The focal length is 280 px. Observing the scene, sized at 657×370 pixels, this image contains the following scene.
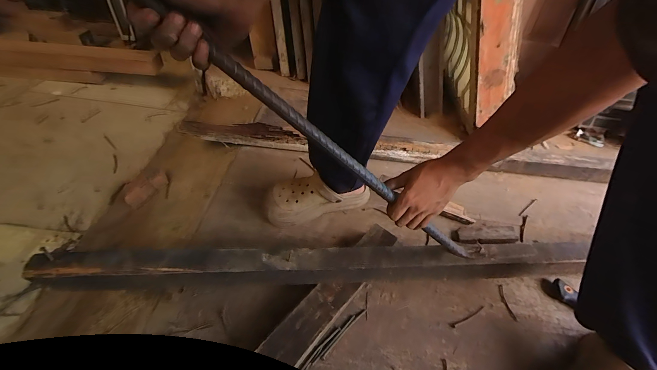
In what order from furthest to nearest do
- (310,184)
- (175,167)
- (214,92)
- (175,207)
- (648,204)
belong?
1. (214,92)
2. (175,167)
3. (175,207)
4. (310,184)
5. (648,204)

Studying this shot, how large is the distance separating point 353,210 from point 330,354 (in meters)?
0.338

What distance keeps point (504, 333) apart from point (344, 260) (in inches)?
14.47

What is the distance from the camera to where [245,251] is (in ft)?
1.686

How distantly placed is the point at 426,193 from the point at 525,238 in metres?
0.490

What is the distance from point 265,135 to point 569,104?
76.7 cm

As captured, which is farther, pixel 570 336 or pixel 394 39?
pixel 570 336

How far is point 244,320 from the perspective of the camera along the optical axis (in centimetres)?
54.6

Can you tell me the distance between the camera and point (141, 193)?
2.753 feet

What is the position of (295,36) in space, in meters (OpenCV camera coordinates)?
(-0.126, -0.569, 1.088)

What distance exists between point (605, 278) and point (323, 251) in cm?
44.2

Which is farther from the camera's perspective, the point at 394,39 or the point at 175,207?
the point at 175,207

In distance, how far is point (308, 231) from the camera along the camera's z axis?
701mm

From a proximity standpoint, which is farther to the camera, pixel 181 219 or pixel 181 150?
pixel 181 150

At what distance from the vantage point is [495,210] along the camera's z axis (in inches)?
31.37

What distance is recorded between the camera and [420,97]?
41.66 inches

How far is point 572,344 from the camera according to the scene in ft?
1.878

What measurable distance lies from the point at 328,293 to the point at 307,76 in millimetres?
931

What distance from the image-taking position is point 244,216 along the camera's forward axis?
0.721m

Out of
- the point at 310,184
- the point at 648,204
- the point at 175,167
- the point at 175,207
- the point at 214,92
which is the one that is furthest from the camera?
the point at 214,92

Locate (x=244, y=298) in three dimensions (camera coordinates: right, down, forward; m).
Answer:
(-0.170, 0.229, 0.573)

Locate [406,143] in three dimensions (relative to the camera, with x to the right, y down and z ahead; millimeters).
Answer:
(241, -129, 880)

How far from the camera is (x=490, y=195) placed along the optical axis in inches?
32.84
